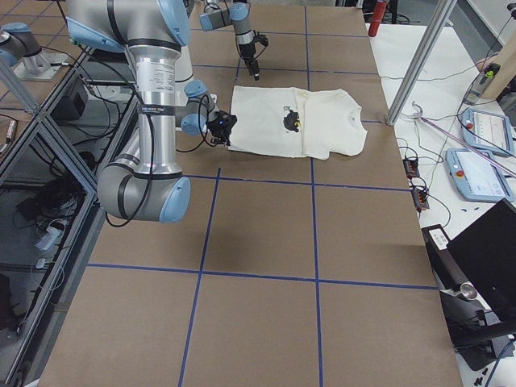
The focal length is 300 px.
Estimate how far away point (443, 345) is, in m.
0.90
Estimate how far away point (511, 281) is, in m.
0.81
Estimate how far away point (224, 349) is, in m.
0.89
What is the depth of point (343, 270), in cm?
103.1
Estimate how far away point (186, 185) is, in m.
0.75
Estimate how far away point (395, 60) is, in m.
1.96
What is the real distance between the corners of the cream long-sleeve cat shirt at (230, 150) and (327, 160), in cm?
43.4
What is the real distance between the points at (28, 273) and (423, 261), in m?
2.09
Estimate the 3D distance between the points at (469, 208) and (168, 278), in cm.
127.5
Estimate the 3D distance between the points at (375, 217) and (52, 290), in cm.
180.9
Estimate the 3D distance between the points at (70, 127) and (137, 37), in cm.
224.7
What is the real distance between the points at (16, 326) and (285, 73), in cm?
201.3
